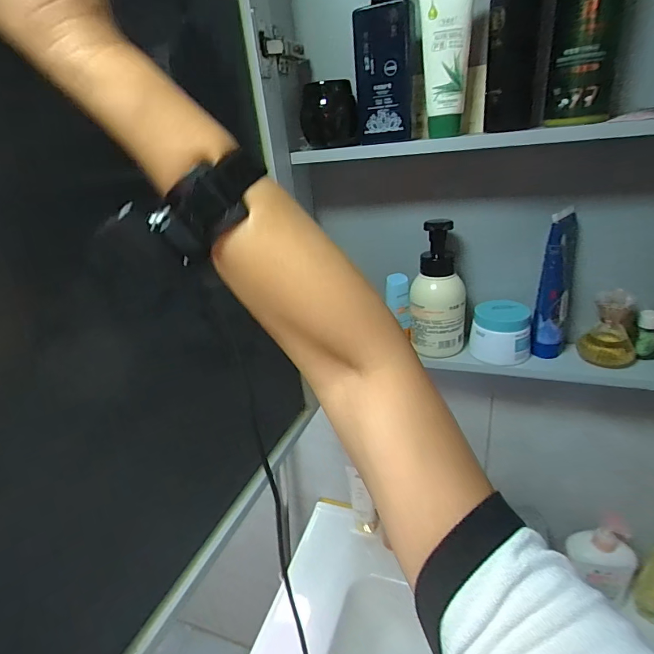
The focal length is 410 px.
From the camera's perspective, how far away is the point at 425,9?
1.356 ft

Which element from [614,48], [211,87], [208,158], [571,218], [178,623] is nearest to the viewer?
[208,158]

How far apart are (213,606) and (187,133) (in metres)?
1.40

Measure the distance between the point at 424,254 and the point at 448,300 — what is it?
0.224ft

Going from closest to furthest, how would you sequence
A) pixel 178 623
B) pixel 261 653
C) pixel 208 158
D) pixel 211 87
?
pixel 208 158 < pixel 211 87 < pixel 261 653 < pixel 178 623

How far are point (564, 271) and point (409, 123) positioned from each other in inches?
9.72

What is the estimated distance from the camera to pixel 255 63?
0.43m

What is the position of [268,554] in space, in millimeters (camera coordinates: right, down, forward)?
(-136, 531, 951)

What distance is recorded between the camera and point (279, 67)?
0.48 meters

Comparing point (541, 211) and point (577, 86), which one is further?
point (541, 211)

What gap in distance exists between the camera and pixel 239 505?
0.47 meters

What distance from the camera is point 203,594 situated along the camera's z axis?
123.2cm

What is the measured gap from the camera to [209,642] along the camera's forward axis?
1229 mm

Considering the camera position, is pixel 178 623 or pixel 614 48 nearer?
pixel 614 48

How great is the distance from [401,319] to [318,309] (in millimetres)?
361

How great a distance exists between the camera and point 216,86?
54.1cm

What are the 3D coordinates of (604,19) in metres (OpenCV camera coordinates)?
(0.255, -0.282, 0.373)

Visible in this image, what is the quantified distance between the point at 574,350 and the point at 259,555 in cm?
83.2

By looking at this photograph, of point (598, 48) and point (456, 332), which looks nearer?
point (598, 48)

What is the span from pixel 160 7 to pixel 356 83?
0.892 feet

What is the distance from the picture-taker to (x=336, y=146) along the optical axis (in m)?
0.49

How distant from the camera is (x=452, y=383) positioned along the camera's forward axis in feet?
2.02

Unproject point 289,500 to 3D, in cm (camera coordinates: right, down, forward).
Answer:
(-7.8, 35.9, 84.2)
